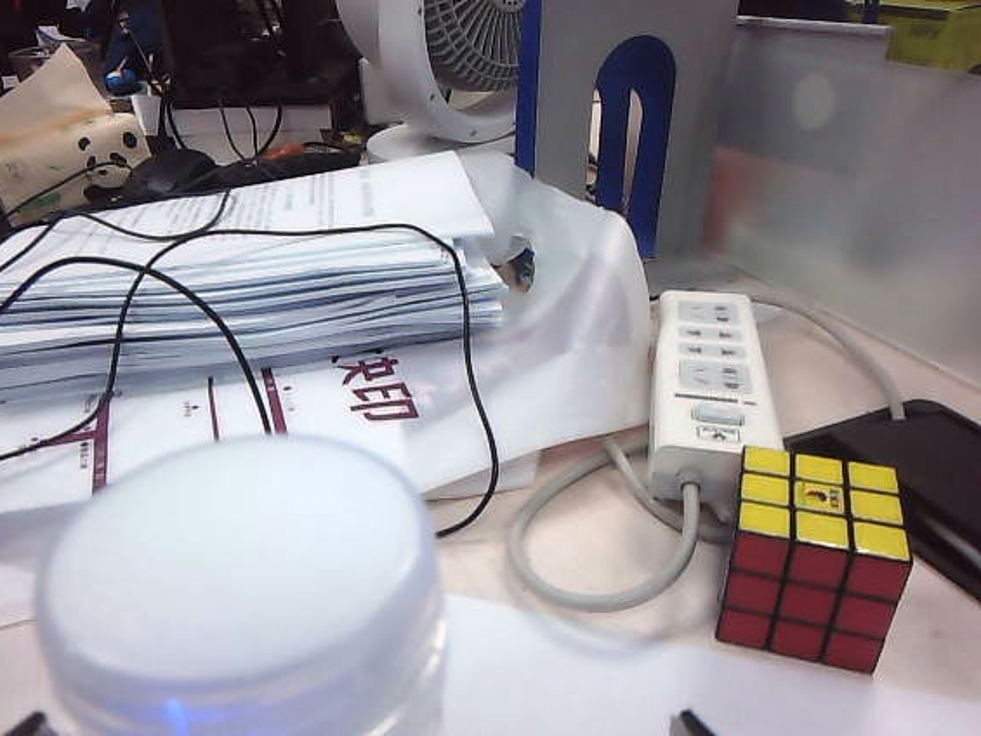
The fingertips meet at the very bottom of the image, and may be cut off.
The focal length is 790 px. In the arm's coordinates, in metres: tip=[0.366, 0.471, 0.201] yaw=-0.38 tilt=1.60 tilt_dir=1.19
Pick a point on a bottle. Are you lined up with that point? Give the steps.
Bottle: pixel (242, 615)
Where the gripper would land if lowered straight down: (361, 721)
Error right in the picture ≈ -0.007 m
Error up in the picture ≈ -0.012 m (measured in the arm's xy plane; from this camera angle, the point appears above the landing spot)
Picture right, in the arm's axes = (cos(yaw), sin(yaw)) = (cos(-0.38), sin(-0.38)) = (0.929, -0.371)
Picture up, in the arm's axes = (-sin(yaw), cos(yaw)) = (0.371, 0.929)
Move = error right × picture right + error up × picture up = -0.007 × (0.929, -0.371) + (-0.012) × (0.371, 0.929) = (-0.011, -0.009) m
Goal = tip + move = (0.366, 0.471) + (-0.011, -0.009) = (0.355, 0.462) m
Distance to move = √((-0.011)² + (-0.009)²) = 0.014 m
Lined up (within 0.02 m)? 0.014 < 0.02, so yes
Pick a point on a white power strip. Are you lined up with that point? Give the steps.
White power strip: pixel (712, 400)
Where the gripper would land if lowered straight down: (361, 721)
Error right in the picture ≈ 0.135 m
Error up in the picture ≈ 0.277 m
Picture right, in the arm's axes = (cos(yaw), sin(yaw)) = (cos(-0.38), sin(-0.38)) = (0.929, -0.371)
Picture up, in the arm's axes = (-sin(yaw), cos(yaw)) = (0.371, 0.929)
Move = error right × picture right + error up × picture up = 0.135 × (0.929, -0.371) + 0.277 × (0.371, 0.929) = (0.228, 0.207) m
Goal = tip + move = (0.366, 0.471) + (0.228, 0.207) = (0.594, 0.678) m
Distance to move = √(0.228² + 0.207²) = 0.308 m
Lined up (within 0.02 m)? 0.308 ≥ 0.02, so no
